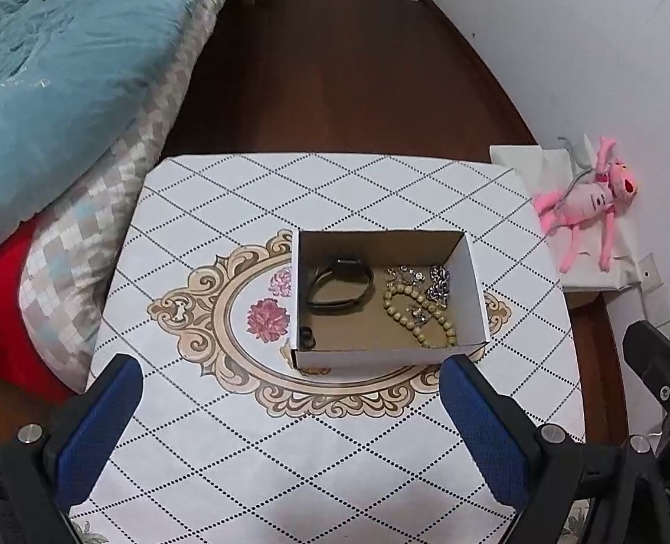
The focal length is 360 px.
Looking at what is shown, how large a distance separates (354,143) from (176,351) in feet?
3.13

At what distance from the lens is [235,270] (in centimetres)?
39.8

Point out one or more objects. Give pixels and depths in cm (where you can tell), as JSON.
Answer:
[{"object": "beige bead bracelet", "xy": [419, 316]}, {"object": "open cardboard box", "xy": [388, 354], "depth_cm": 30.7}, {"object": "table", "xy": [316, 469], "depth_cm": 30.9}, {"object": "blue quilt", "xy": [9, 110], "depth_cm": 29.0}, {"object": "small dark ring", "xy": [307, 338]}, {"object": "black wristband", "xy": [339, 287], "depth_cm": 39.5}]

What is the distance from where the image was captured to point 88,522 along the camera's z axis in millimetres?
246

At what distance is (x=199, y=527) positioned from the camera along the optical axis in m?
0.27

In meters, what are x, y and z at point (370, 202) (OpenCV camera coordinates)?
(0.046, -0.088, 0.454)

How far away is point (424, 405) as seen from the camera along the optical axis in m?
0.34

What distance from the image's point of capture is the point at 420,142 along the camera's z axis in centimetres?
115.5

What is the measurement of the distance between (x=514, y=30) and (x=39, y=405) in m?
1.95

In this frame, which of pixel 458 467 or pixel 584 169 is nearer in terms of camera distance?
pixel 458 467

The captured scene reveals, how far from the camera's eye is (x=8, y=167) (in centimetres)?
28.6

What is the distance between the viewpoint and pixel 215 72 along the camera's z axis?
1.28 meters

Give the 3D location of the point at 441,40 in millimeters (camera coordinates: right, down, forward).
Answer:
(596, -1178, 1546)

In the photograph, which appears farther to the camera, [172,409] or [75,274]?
[75,274]

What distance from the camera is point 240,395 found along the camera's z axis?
0.34m

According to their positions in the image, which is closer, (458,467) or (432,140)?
(458,467)

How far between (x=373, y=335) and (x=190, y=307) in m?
0.20

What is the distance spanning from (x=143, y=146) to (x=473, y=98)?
131.1cm
